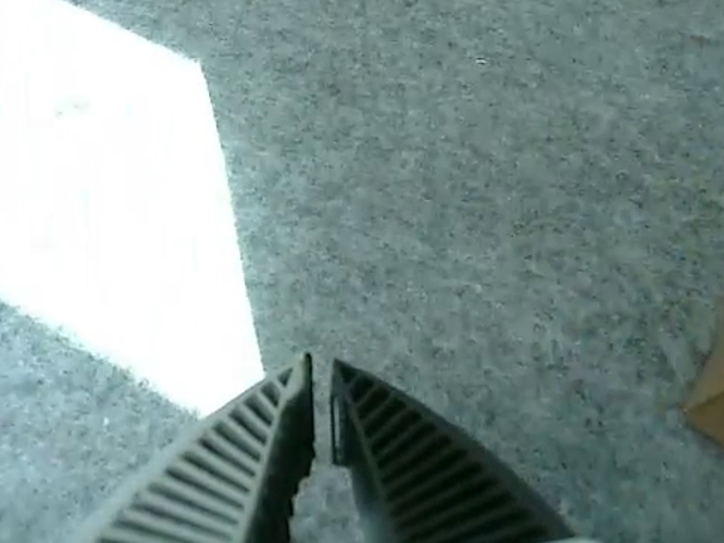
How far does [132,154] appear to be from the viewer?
27.5 centimetres

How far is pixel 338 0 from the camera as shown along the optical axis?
1.054 ft

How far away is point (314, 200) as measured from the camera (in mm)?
273

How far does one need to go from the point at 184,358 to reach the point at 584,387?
0.146 meters

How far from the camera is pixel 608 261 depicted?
273 millimetres

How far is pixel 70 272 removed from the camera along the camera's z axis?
251 mm

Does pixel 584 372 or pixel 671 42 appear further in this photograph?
pixel 671 42

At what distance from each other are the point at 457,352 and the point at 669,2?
0.229m

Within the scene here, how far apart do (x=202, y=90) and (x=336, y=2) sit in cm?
8.1

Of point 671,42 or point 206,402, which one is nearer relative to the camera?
point 206,402

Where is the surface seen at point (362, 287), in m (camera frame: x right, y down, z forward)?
(0.000, 0.006, 0.258)

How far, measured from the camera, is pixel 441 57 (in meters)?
0.312

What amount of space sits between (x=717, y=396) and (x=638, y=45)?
0.611ft

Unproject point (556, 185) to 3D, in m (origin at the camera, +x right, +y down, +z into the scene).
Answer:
(0.083, -0.037, 0.287)

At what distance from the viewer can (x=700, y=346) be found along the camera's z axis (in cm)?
26.1

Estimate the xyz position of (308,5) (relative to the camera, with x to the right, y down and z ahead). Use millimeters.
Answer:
(-25, -126, 318)

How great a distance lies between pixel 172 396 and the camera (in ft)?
0.771

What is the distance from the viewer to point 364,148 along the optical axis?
0.286 m

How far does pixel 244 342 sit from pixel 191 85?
4.71 inches

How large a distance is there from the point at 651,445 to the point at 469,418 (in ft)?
0.220
